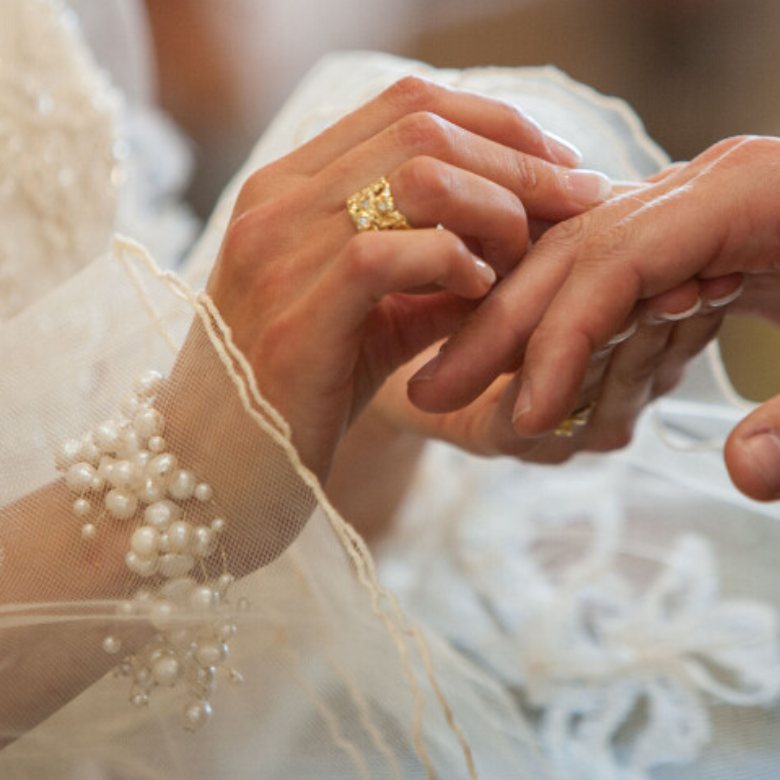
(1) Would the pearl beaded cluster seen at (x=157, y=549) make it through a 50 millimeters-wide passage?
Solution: yes
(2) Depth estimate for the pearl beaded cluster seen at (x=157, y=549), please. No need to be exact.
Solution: 15 inches
